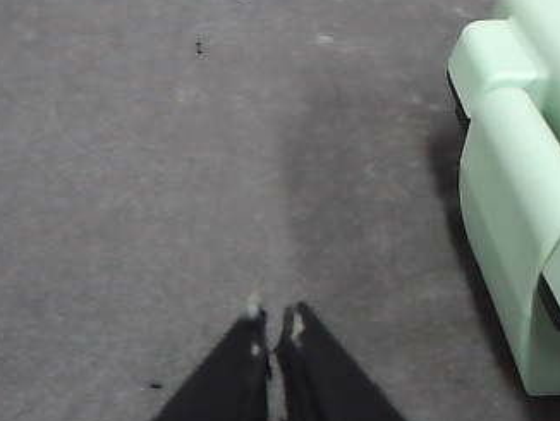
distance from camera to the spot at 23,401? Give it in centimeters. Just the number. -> 25.3
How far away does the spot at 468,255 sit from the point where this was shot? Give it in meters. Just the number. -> 0.311
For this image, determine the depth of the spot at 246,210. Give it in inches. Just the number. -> 13.0
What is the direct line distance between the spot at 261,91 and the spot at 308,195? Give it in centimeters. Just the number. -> 9.2
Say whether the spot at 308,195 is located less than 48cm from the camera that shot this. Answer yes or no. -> Yes.
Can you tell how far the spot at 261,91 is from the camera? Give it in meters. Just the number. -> 0.410
